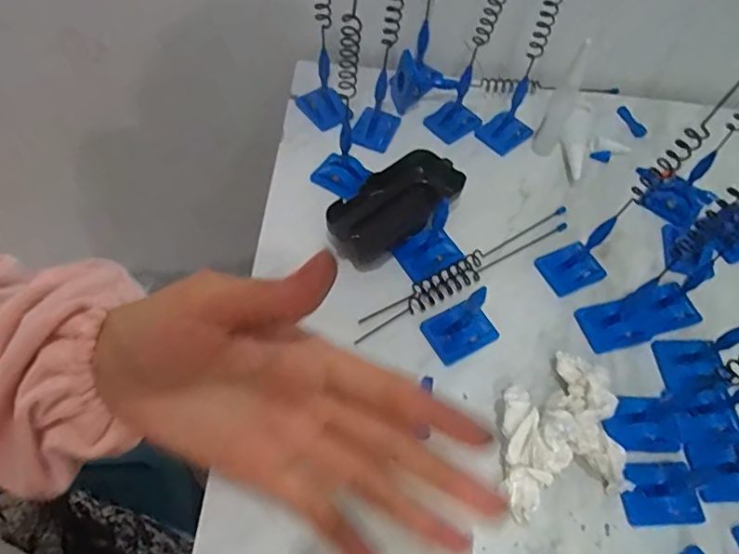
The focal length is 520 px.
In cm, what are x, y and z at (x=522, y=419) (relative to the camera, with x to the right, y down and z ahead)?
(8.7, 8.1, 29.7)

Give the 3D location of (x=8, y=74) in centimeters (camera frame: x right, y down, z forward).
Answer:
(-37.6, -21.1, 54.5)

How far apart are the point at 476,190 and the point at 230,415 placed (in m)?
0.284

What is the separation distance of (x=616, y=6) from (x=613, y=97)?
0.081 meters

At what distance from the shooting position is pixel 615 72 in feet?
1.656

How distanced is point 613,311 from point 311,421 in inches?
9.54

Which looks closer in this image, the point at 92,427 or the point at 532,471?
the point at 92,427

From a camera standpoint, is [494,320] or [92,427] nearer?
[92,427]

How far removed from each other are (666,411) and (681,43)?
350 mm

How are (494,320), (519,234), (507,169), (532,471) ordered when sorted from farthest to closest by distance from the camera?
(507,169) → (519,234) → (494,320) → (532,471)

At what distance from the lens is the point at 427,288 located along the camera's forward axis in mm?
367

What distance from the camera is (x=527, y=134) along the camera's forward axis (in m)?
0.454

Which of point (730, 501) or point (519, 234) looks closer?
point (730, 501)

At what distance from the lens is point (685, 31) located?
0.473 meters

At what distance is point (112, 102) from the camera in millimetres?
569

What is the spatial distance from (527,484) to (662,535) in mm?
84

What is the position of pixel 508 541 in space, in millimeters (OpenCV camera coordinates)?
(77, 146, 288)

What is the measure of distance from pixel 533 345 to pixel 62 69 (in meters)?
0.518

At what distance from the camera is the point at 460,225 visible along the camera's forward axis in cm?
39.3

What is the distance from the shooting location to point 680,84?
0.505 m

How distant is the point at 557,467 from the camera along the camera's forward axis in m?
0.284

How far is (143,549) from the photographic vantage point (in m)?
0.444

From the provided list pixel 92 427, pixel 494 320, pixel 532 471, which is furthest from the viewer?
pixel 494 320
